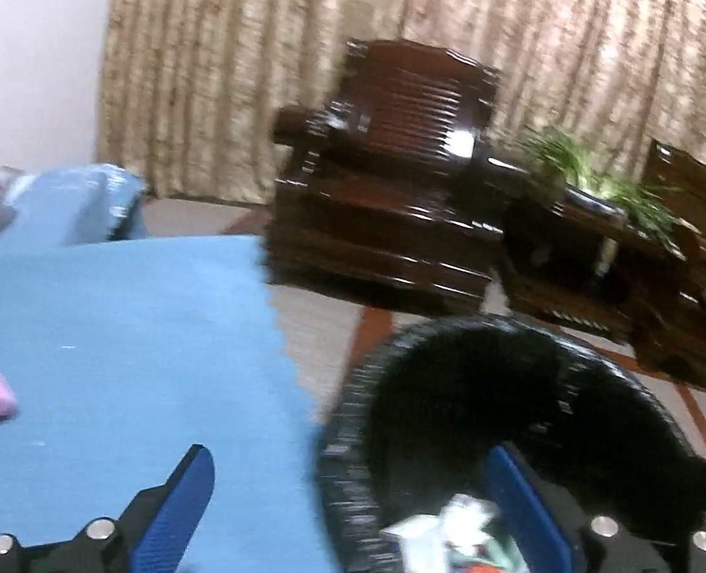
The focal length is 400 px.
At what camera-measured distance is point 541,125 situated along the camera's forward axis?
1.605m

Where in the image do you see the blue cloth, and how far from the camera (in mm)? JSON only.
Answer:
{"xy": [127, 339], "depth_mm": 309}

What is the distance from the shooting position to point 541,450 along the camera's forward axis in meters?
0.371

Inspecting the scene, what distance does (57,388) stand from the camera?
24.2 centimetres

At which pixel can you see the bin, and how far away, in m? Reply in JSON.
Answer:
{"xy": [345, 480], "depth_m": 0.198}

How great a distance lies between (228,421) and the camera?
0.257 metres

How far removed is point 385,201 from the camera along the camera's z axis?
1.306 metres

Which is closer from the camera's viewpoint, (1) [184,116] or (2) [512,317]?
(2) [512,317]

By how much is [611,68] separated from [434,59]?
0.932 meters

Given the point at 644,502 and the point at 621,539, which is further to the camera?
the point at 644,502

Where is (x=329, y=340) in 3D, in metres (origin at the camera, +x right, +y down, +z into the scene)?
(-0.070, 0.161, 1.173)

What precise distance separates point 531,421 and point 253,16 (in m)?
2.185

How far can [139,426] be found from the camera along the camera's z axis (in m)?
0.235

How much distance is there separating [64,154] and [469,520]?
2.522m

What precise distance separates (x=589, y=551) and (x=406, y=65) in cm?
187.2

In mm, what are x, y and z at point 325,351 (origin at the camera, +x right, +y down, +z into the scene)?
(-81, 188, 1122)

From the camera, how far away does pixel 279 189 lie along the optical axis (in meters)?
1.257

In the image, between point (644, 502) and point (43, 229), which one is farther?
point (43, 229)

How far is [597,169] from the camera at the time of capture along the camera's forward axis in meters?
1.688
